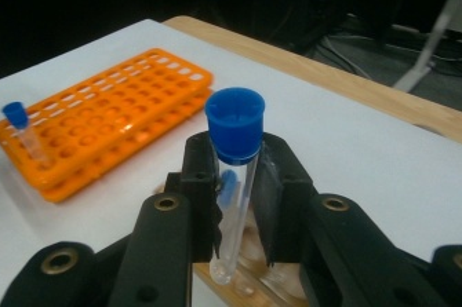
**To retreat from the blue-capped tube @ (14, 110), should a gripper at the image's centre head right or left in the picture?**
right

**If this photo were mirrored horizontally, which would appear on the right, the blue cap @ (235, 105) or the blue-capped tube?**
the blue-capped tube

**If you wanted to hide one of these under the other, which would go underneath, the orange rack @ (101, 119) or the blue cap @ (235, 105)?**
the blue cap

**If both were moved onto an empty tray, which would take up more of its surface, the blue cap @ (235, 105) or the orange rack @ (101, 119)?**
the orange rack

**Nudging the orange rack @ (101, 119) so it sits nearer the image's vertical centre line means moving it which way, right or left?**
right

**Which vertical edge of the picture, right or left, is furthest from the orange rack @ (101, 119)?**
right

